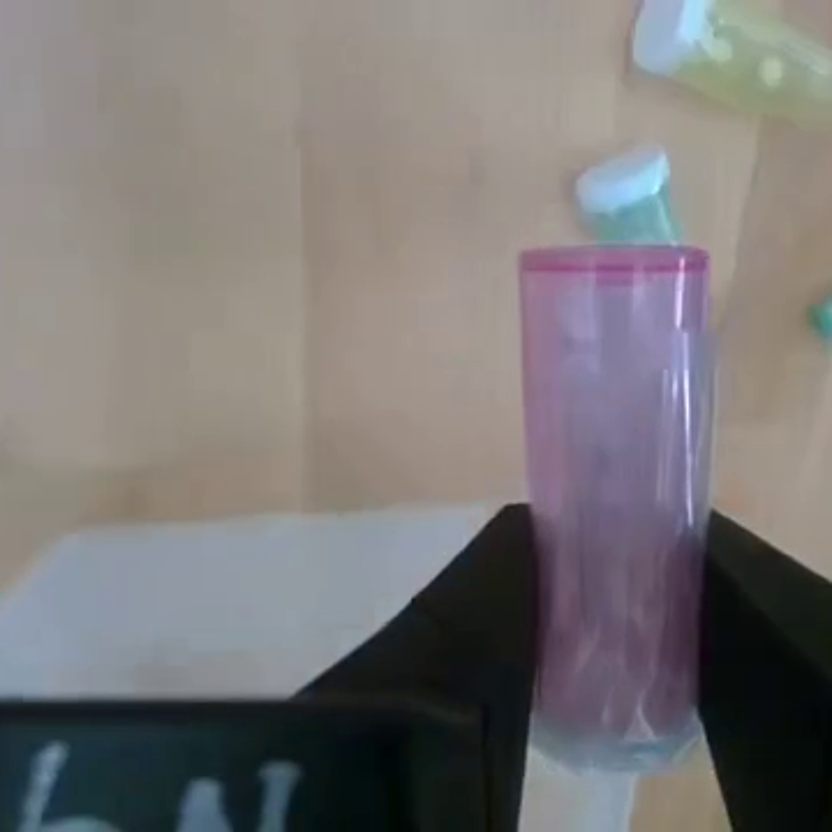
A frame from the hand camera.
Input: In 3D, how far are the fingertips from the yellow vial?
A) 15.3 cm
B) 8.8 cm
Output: A)
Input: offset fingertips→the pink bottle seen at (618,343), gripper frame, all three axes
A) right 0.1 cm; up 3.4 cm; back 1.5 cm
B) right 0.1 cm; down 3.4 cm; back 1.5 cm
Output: A)
